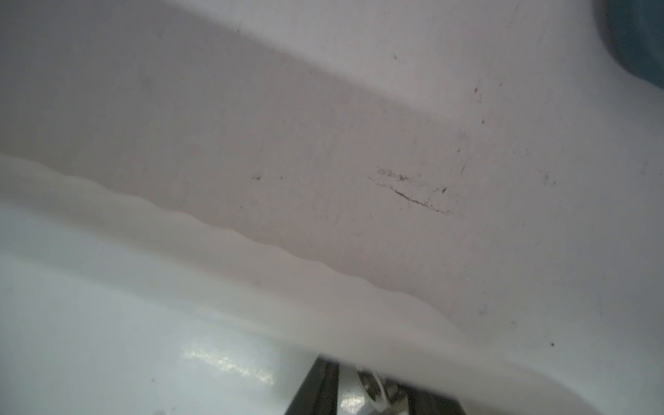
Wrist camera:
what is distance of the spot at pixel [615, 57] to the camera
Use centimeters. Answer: I'd say 9.7 cm.
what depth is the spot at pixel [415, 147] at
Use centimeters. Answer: The depth is 9.6 cm.
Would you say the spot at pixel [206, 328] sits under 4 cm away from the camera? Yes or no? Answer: no
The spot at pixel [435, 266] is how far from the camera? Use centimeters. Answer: 9.8 cm.
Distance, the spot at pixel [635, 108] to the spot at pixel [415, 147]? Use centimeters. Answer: Approximately 9.9 cm.
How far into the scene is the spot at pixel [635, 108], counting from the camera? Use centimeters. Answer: Depth: 9.9 cm.
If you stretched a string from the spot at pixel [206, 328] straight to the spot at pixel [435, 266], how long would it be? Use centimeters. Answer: My estimate is 9.1 cm.
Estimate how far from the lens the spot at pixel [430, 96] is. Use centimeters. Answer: Somewhere near 9.5 cm.
